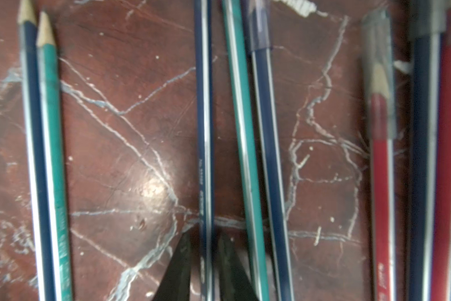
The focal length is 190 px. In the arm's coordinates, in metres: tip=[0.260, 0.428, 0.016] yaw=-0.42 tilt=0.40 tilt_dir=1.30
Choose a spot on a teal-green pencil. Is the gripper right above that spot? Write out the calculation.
Teal-green pencil: pixel (50, 87)
Spot straight below the gripper: (204, 242)
Gap right in the picture ≈ -0.073 m
Gap up in the picture ≈ 0.069 m
Picture right, in the arm's axes = (cos(yaw), sin(yaw)) = (cos(-0.42), sin(-0.42)) = (0.913, -0.408)
Picture up, in the arm's axes = (-sin(yaw), cos(yaw)) = (0.408, 0.913)
Move = gap right × picture right + gap up × picture up = -0.073 × (0.913, -0.408) + 0.069 × (0.408, 0.913) = (-0.038, 0.093) m
Target = tip + move = (0.260, 0.428) + (-0.038, 0.093) = (0.222, 0.521) m
Length of the move = √((-0.038)² + 0.093²) = 0.100 m
Lined up (within 0.02 m)? 0.100 ≥ 0.02, so no
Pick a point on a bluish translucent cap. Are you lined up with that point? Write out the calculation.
Bluish translucent cap: pixel (256, 8)
Spot straight below the gripper: (204, 242)
Gap right in the picture ≈ 0.020 m
Gap up in the picture ≈ 0.098 m
Picture right, in the arm's axes = (cos(yaw), sin(yaw)) = (cos(-0.42), sin(-0.42)) = (0.913, -0.408)
Picture up, in the arm's axes = (-sin(yaw), cos(yaw)) = (0.408, 0.913)
Move = gap right × picture right + gap up × picture up = 0.020 × (0.913, -0.408) + 0.098 × (0.408, 0.913) = (0.058, 0.081) m
Target = tip + move = (0.260, 0.428) + (0.058, 0.081) = (0.318, 0.509) m
Length of the move = √(0.058² + 0.081²) = 0.100 m
Lined up (within 0.02 m)? 0.100 ≥ 0.02, so no
